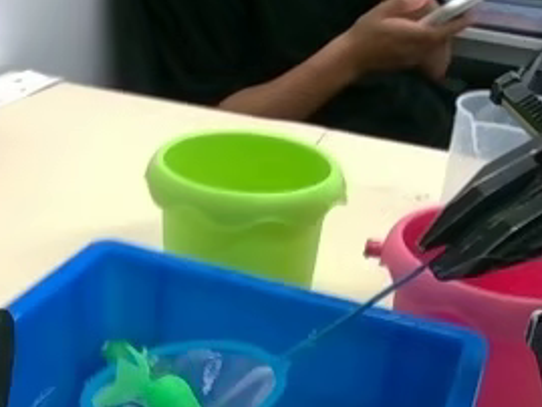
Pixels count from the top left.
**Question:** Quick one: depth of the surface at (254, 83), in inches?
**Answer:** 41.0 inches.

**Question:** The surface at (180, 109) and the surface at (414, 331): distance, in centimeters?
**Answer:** 56.8 centimeters.

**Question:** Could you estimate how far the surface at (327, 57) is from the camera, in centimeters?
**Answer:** 97.0 centimeters.

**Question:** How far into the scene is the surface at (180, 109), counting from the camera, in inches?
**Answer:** 32.3 inches.

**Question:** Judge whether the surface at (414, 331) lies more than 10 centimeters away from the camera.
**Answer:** Yes.

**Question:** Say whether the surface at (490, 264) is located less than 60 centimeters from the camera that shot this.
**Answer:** Yes.

